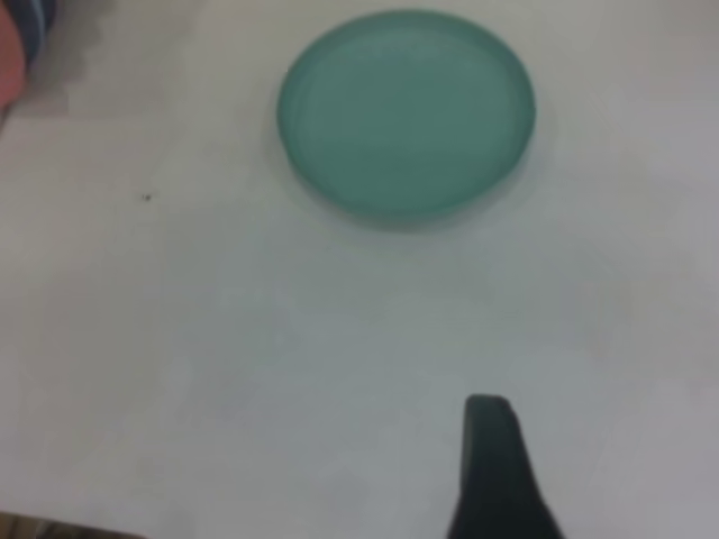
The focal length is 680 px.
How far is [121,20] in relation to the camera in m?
0.625

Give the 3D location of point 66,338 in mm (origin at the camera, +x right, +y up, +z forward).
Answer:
(-205, -45, 494)

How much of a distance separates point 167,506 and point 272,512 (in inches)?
2.66

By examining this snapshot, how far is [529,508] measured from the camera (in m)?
0.089

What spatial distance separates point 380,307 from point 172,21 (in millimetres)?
339

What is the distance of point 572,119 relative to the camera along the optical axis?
0.540 meters

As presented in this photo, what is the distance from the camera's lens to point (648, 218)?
0.497 meters

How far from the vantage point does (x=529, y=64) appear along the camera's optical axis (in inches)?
22.33

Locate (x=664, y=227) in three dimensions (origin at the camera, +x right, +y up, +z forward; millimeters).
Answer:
(222, 34, 493)

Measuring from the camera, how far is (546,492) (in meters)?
0.424

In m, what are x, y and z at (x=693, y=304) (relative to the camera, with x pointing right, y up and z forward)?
(0.230, -0.020, 0.467)

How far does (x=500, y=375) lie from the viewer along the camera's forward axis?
0.456m

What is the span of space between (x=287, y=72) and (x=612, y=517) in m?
0.420

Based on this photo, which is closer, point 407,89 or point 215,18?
point 407,89

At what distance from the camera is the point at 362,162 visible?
0.533 meters

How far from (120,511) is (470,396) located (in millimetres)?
236

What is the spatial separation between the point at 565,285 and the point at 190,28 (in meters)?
0.395

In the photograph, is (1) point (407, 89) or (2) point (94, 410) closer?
(2) point (94, 410)

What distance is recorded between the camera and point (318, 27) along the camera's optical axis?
23.78 inches

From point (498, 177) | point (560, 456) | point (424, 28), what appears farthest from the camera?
point (424, 28)

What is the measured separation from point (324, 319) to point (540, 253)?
6.41 inches

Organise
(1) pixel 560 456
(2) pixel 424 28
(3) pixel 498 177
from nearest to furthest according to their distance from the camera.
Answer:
(1) pixel 560 456
(3) pixel 498 177
(2) pixel 424 28
